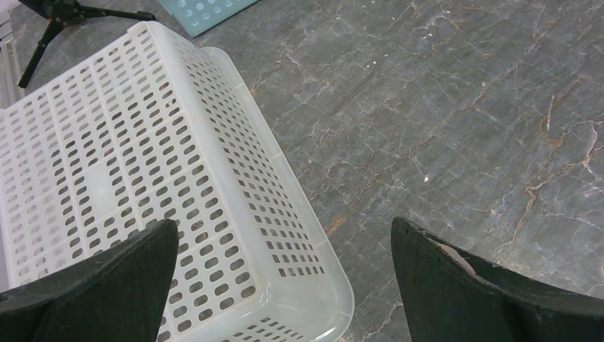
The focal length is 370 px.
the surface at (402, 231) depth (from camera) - 13.3 cm
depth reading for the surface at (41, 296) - 7.1 cm
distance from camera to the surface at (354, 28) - 40.0 cm
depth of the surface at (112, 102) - 30.6 cm
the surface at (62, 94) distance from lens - 32.3 cm
